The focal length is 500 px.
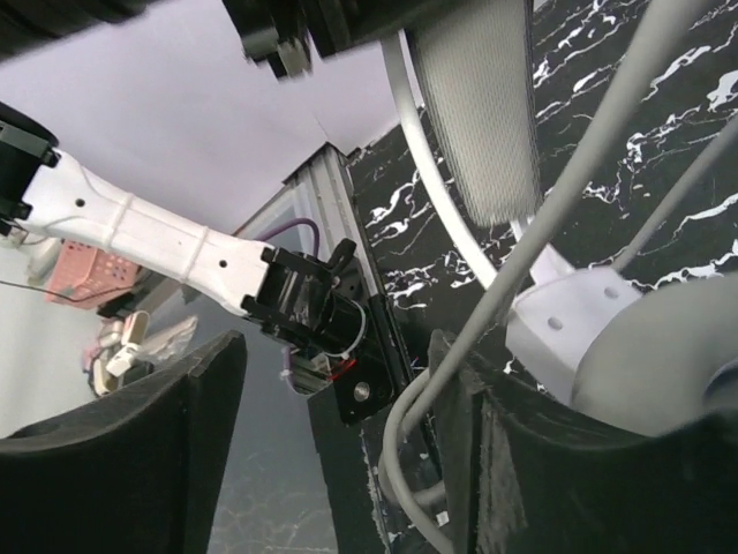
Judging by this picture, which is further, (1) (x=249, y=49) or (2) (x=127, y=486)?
(1) (x=249, y=49)

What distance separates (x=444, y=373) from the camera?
0.12 m

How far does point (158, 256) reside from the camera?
0.41 meters

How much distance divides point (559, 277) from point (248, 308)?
329 millimetres

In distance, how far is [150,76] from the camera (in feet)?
1.99

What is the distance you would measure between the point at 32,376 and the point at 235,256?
2251mm

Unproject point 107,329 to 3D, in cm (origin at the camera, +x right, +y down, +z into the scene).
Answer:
(-50.0, 10.0, 94.2)

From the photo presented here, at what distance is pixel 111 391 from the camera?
84.6 cm

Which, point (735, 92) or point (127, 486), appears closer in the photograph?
point (127, 486)

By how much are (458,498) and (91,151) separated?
712 mm

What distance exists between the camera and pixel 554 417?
0.08 metres

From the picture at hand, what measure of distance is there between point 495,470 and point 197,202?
0.76 meters

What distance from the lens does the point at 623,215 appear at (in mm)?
423

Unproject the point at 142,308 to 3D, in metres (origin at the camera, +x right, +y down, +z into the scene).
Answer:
(-0.420, 0.059, 0.915)

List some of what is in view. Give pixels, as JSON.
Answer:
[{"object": "pale cord", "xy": [517, 277]}]

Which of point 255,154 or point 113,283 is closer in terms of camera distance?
point 255,154

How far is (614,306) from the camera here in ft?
0.45

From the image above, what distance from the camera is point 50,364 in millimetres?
2246
